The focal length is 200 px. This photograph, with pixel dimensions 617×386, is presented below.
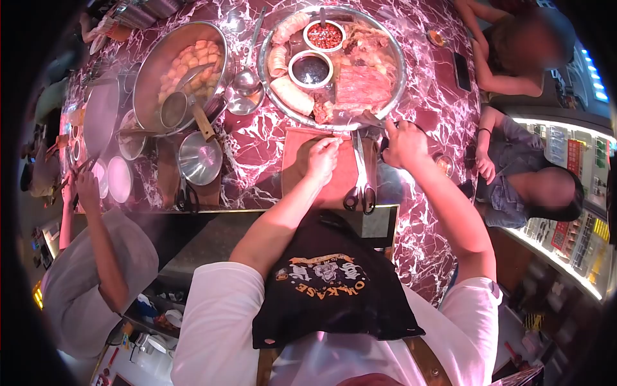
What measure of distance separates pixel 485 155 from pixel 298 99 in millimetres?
645

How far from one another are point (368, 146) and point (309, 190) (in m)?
0.225

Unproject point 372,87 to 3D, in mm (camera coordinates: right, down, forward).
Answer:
(141, -311, 466)

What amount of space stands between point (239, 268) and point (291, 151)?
0.356 metres

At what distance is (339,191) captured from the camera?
0.585 meters

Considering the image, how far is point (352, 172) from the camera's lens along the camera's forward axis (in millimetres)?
572

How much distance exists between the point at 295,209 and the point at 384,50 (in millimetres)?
562

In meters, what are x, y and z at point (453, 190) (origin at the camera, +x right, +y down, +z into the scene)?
(0.262, -0.020, 0.325)

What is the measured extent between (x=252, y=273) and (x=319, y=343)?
16.6 centimetres

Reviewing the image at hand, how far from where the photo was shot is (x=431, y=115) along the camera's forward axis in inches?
21.24

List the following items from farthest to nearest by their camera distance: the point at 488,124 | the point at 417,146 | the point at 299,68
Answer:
the point at 488,124 > the point at 299,68 > the point at 417,146

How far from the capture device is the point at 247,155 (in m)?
0.540

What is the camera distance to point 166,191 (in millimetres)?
532

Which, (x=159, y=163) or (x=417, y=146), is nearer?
(x=417, y=146)

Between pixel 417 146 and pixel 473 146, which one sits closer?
pixel 417 146

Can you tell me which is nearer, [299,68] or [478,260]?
[478,260]

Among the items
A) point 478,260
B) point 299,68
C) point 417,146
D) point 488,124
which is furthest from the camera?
point 488,124

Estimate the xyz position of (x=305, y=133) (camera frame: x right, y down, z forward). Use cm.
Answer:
(-4.1, -18.4, 52.1)

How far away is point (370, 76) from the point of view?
454 mm

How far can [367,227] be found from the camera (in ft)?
5.083

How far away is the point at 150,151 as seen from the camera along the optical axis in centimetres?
49.1

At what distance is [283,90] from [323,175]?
25.4 centimetres

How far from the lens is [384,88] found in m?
0.476
